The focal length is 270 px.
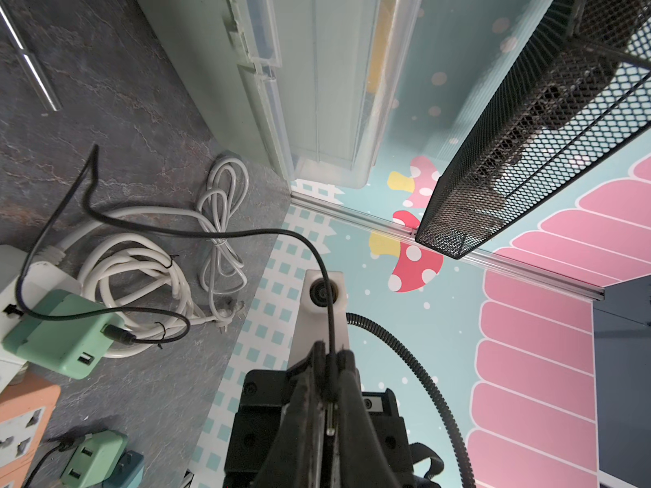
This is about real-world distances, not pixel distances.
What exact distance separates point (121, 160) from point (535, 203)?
16.65 inches

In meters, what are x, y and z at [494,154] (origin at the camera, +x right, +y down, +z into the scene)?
(0.176, -0.087, 0.283)

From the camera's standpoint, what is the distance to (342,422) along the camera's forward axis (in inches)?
2.88

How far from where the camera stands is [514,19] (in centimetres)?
32.3

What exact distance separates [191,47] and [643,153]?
642 millimetres

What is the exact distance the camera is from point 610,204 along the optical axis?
1.742ft

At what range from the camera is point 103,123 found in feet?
0.71

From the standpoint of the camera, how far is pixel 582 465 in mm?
669

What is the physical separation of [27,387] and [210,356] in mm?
396

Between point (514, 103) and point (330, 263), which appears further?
point (330, 263)

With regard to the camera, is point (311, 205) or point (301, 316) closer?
point (301, 316)

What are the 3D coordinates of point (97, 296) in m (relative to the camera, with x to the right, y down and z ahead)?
(-0.216, 0.046, 0.256)

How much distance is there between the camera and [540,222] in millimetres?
642

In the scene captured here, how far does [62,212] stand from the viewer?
207 millimetres

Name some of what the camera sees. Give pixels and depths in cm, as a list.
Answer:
- mint charger (60, 334): 17.1 cm

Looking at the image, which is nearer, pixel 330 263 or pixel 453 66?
pixel 453 66

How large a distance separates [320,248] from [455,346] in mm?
463

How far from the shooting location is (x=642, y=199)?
0.50 m
